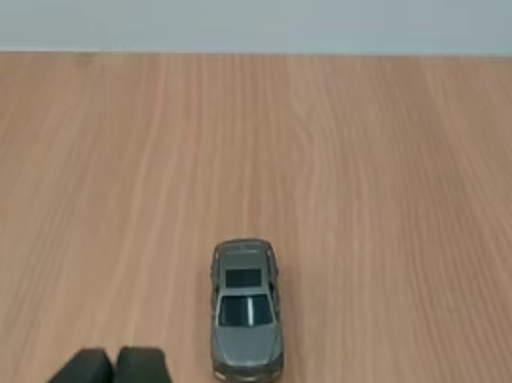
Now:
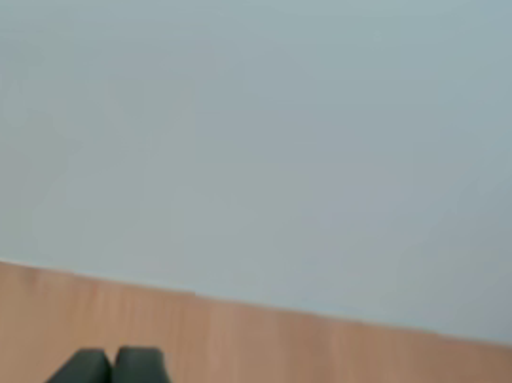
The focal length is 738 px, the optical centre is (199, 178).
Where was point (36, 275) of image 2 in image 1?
[91, 59]
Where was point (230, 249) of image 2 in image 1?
out of view
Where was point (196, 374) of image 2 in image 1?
[280, 124]
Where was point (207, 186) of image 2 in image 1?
out of view
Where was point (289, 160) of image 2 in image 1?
out of view
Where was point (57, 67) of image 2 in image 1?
out of view
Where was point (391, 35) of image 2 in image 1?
out of view
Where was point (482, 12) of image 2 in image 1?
out of view
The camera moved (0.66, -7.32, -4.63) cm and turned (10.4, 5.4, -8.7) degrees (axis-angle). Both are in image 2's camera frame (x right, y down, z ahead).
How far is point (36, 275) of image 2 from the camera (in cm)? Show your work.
Match in image 1: (91, 59)
Lens distortion: small
Without the rotation = (91, 59) rotated by (-10.4, -5.4, 8.7) degrees = (30, 172)
Parallax in y = 172 - 275 = -103 px
Pixels from centre = 172 - 178 = -6 px
Depth = (focal length * move down - pixels from centre * move ahead) / parallax = (738 * (-7.32) - (-6) * (-4.63)) / (-103) = (-5402.16 - 27.78) / (-103) = -5429.94 / (-103) = 52.7 cm
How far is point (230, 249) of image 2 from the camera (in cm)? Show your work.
Match in image 1: out of view, so can't triangulate
Depth by eye ~ 51.5 cm
